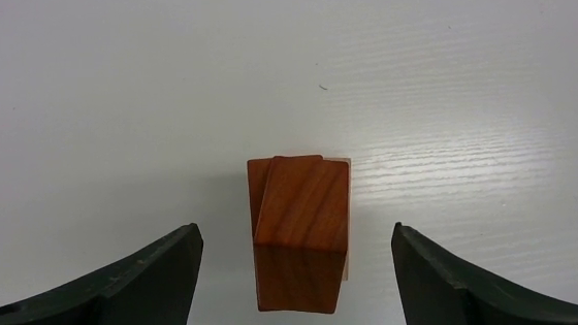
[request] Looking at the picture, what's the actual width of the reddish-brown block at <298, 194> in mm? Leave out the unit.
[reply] 37
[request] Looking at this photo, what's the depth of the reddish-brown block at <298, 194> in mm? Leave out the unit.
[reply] 156
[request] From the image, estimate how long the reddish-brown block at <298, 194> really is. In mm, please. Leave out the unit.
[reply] 60
